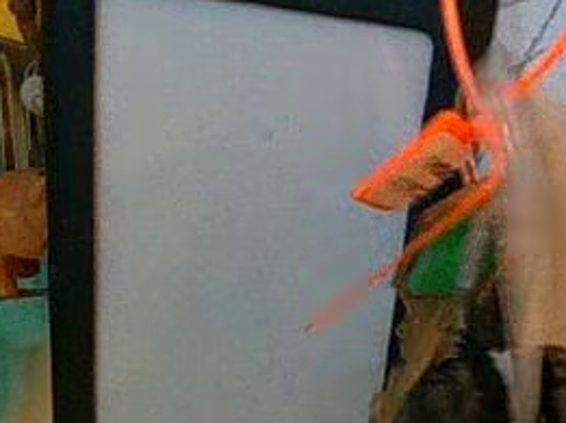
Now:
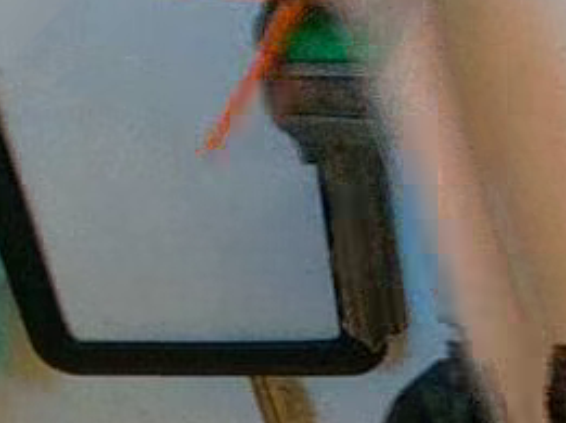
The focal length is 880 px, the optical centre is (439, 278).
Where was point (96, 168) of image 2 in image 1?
[172, 295]
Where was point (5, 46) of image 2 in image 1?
[123, 168]
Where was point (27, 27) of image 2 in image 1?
[150, 158]
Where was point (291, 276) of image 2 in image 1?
out of view
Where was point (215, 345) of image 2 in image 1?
out of view
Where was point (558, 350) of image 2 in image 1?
on the gripper
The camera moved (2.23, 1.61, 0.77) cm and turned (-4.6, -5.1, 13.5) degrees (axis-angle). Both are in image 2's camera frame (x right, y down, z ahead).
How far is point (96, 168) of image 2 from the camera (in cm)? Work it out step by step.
Same point in image 1: (172, 295)
Lens distortion: small
With the camera's turn undone = (172, 295) rotated by (4.6, 5.1, -13.5) degrees = (258, 277)
Disparity in x = 258 - 96 = 162 px
Pixels from centre = 258 - 439 = -181 px
Depth = (focal length · move right - pixels from centre · move ahead) / disparity = (880 · 2.23 - (-181) · 0.77) / 162 = (1962.4 - (-139.37)) / 162 = 2101.77 / 162 = 13.0 cm
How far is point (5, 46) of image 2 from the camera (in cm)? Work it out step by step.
Same point in image 1: (123, 168)
Lens distortion: small
With the camera's turn undone = (123, 168) rotated by (4.6, 5.1, -13.5) degrees = (181, 167)
Disparity in x = 181 - 5 = 176 px
Pixels from centre = 181 - 439 = -258 px
Depth = (focal length · move right - pixels from centre · move ahead) / disparity = (880 · 2.23 - (-258) · 0.77) / 176 = (1962.4 - (-198.66)) / 176 = 2161.06 / 176 = 12.3 cm
